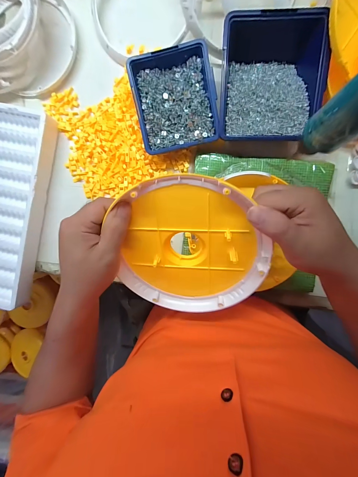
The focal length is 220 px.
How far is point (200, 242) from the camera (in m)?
0.247
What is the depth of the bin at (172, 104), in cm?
35.9
